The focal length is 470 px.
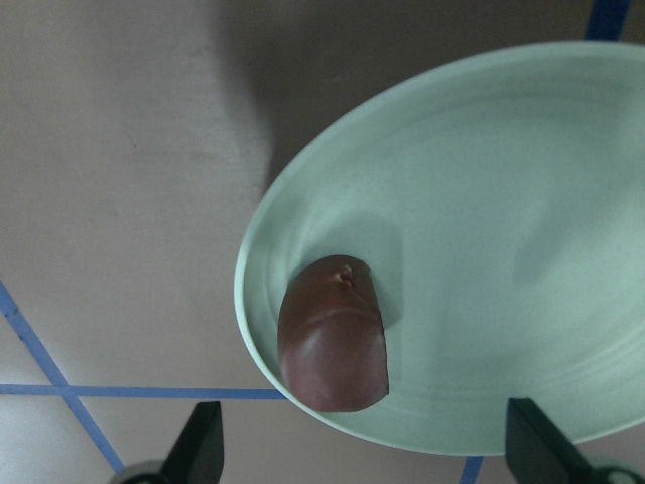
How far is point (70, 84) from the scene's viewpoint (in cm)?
15.3

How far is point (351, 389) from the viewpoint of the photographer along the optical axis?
0.585 ft

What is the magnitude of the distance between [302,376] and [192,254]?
0.069 metres

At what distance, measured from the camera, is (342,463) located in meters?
0.299

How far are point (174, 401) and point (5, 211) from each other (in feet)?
0.449

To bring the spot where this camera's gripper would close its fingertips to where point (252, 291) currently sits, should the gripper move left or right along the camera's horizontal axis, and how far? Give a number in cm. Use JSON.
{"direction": "left", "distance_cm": 4.0}

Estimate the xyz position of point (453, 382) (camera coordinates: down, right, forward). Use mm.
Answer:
(69, 64, 234)

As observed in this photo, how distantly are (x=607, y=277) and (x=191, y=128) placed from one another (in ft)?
0.558

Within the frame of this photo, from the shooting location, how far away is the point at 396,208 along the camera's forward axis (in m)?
0.172

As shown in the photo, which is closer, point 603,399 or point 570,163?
point 570,163

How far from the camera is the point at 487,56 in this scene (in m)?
0.117

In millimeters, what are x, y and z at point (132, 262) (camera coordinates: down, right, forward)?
(8, -83, 201)

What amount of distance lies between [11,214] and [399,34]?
6.47 inches

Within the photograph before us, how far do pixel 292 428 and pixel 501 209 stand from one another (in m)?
0.183

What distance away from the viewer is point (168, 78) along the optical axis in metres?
0.150

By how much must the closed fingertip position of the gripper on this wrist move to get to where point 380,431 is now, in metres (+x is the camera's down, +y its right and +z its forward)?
(0.035, 0.015, 0.071)

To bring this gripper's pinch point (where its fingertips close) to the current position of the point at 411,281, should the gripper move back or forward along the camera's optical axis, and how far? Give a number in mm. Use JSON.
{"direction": "forward", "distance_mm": 33}

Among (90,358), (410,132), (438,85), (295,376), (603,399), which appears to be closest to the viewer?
(438,85)

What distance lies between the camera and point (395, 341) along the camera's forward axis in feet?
0.712

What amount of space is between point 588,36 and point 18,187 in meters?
0.203

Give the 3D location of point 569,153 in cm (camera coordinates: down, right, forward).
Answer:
(-3.0, 8.1, 15.5)

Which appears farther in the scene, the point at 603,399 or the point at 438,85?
the point at 603,399

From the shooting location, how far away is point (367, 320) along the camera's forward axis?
0.164 m

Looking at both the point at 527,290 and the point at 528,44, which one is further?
the point at 527,290

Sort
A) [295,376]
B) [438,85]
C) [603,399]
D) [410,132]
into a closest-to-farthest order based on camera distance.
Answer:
[438,85] → [410,132] → [295,376] → [603,399]

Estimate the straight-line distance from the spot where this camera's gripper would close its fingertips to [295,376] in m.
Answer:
0.029

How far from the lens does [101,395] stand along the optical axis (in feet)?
0.873
